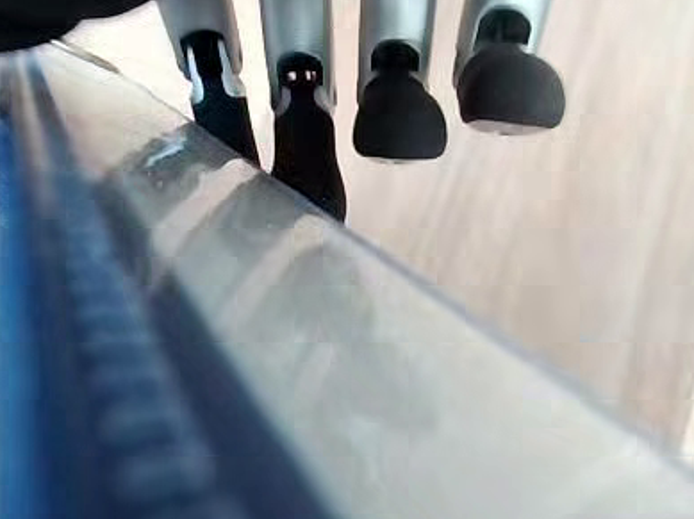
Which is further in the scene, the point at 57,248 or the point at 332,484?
the point at 57,248

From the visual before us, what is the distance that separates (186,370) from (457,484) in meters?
0.03

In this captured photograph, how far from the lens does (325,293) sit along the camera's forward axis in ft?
0.26

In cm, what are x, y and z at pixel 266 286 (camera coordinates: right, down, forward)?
(-1.1, 0.4, 7.7)

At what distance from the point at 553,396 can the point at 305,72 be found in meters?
0.09

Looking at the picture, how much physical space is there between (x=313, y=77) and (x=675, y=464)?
0.10 metres

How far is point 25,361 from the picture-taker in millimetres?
61

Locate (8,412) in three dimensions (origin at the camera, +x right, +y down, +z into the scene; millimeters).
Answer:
(-37, 17, 58)

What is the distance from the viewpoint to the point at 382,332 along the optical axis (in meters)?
0.08

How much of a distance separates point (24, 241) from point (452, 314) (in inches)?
2.59

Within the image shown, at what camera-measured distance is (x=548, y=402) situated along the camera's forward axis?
81 millimetres

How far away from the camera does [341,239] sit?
9.9 centimetres

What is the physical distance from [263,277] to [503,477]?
1.47 inches

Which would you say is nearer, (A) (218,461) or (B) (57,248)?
(A) (218,461)

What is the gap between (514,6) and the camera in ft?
0.40

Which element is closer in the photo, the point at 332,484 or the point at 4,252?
the point at 332,484

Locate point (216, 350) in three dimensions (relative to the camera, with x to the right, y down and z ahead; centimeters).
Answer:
(-1.5, 1.0, 6.4)

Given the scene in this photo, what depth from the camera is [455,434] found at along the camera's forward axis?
0.07 metres

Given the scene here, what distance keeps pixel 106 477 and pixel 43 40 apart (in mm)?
53

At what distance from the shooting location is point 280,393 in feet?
0.20

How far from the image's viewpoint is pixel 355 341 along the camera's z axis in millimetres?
73
